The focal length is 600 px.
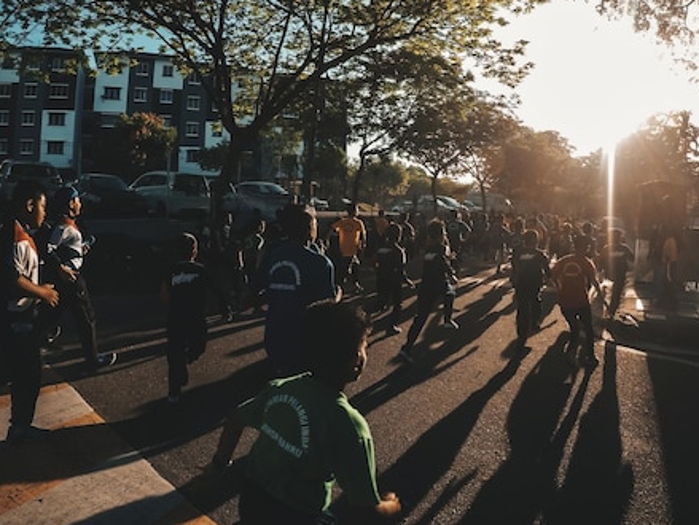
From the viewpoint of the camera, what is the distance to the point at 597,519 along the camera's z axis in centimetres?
395

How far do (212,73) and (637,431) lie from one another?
15.0 m

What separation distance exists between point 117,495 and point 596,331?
9385 millimetres

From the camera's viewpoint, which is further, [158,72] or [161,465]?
[158,72]

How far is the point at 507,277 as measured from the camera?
19183 millimetres

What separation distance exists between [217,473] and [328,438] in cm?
114

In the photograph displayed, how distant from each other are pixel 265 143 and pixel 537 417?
54.6m

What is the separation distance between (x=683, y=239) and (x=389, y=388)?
1105cm

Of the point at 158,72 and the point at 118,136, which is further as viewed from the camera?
the point at 158,72

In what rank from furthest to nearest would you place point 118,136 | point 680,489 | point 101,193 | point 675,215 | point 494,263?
point 118,136 > point 494,263 > point 101,193 > point 675,215 > point 680,489

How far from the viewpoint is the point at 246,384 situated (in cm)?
672

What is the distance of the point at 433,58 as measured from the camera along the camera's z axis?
14.3 metres

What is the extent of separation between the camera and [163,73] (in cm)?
5843

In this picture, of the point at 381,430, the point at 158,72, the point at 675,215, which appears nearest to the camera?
the point at 381,430

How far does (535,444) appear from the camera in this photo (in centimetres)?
524

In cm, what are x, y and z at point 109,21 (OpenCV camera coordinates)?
(-583, -587, 1430)

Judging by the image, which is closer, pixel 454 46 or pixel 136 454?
pixel 136 454

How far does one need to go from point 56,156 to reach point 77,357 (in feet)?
184

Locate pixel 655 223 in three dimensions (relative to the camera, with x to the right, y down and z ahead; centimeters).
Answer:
(739, -95, 1420)

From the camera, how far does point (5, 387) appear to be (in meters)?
6.32

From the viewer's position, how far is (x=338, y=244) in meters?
11.5

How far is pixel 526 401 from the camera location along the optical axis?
6.48m

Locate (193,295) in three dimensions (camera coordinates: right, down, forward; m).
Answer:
(-1.47, 0.30, 5.70)
